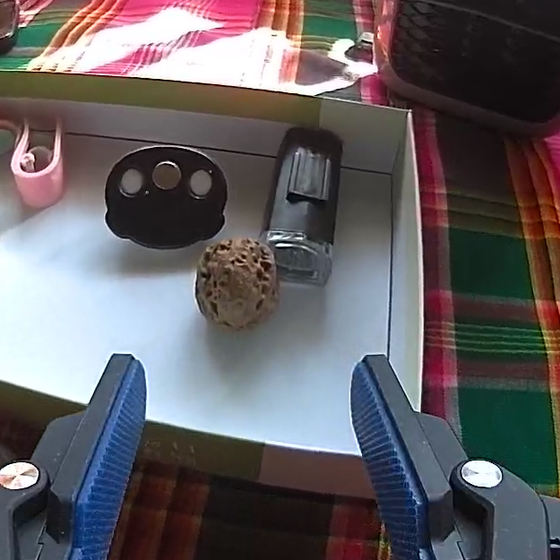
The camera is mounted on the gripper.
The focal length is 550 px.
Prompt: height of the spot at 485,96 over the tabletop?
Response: Approx. 0.024 meters

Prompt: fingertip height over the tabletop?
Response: Approx. 0.042 meters

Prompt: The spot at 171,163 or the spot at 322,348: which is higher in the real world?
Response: The spot at 171,163

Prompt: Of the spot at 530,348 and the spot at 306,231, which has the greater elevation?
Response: The spot at 306,231

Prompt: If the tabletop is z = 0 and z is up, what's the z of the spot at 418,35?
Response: Approx. 0.045 meters

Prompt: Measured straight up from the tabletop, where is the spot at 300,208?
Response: Approx. 0.024 meters

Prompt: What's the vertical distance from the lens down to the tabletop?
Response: Approx. 0.161 meters

